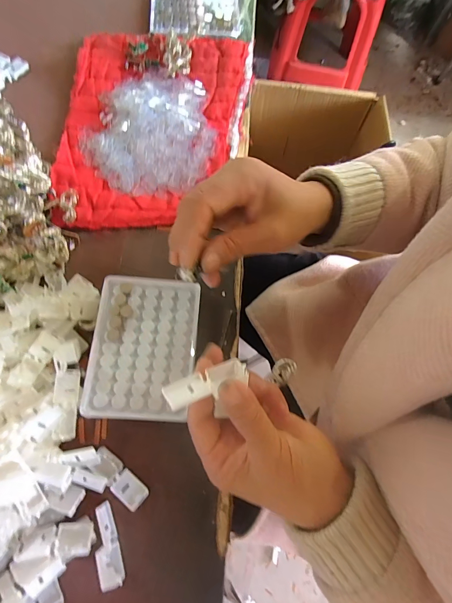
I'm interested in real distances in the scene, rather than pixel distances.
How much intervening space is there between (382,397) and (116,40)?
55.6 centimetres

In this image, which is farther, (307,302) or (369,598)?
(307,302)

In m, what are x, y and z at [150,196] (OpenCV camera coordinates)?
(-0.086, -0.121, 0.377)

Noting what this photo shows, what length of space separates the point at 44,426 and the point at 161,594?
0.17m

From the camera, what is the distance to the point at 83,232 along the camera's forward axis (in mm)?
360

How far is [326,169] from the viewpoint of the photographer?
10.88 inches

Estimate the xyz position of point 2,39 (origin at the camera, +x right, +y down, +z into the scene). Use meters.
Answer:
(-0.308, -0.361, 0.452)

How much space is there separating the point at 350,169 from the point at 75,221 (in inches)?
11.08

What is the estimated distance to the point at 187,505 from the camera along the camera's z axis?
0.939ft

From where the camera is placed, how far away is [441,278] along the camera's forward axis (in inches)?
7.79

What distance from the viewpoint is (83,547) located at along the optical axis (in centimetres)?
25.8

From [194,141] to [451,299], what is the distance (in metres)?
0.34

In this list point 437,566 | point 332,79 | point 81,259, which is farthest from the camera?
point 332,79

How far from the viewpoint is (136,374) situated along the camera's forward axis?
29.8cm

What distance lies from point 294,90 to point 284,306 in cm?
61.3

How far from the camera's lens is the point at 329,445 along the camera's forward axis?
238 mm

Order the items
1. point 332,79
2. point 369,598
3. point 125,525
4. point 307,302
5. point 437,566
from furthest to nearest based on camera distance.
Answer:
point 332,79 → point 307,302 → point 125,525 → point 369,598 → point 437,566

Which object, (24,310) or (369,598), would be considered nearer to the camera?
(369,598)

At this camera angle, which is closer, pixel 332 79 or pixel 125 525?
pixel 125 525

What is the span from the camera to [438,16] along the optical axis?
154.9 cm

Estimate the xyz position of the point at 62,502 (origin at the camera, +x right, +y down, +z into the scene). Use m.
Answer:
(-0.132, 0.163, 0.265)

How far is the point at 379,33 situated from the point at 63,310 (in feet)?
6.37

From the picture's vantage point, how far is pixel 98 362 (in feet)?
0.99
